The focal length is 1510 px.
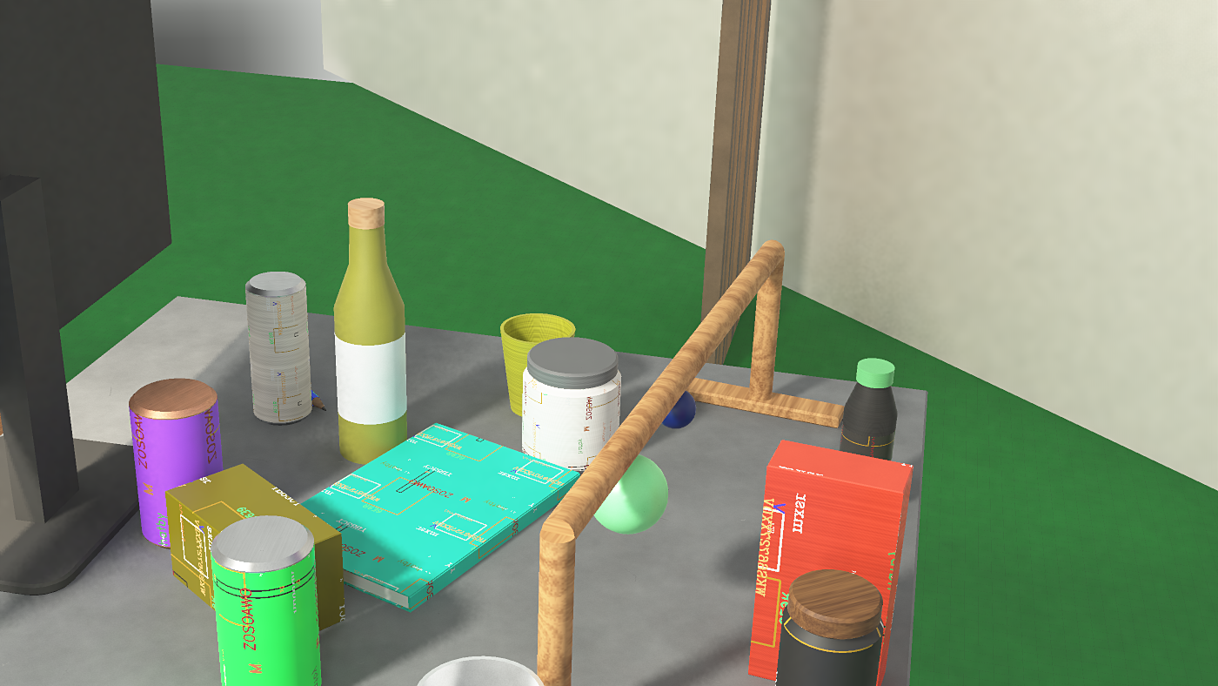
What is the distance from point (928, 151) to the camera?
11.494 feet

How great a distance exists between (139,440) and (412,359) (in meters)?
0.41

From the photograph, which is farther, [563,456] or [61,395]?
[563,456]

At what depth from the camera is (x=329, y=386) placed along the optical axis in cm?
146.1

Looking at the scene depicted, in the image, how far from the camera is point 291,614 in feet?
3.21

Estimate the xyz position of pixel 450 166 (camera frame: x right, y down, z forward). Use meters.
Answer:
(-0.508, -0.564, 4.832)

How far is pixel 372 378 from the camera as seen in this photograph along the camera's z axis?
4.229 feet

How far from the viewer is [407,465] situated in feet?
4.25

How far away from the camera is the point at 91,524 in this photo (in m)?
1.20

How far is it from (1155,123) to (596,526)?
7.099 ft

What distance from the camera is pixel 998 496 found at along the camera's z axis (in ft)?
9.94

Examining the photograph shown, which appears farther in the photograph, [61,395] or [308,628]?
[61,395]

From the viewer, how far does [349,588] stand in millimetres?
1149

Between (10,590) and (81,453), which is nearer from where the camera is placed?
(10,590)

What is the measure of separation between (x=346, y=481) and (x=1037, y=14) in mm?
2359

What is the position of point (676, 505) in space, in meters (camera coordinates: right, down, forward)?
(0.057, 0.138, 1.280)

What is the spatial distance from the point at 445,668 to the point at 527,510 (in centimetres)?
34.2

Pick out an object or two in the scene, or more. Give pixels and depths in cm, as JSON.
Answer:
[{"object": "can", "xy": [266, 603], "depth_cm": 96.5}]
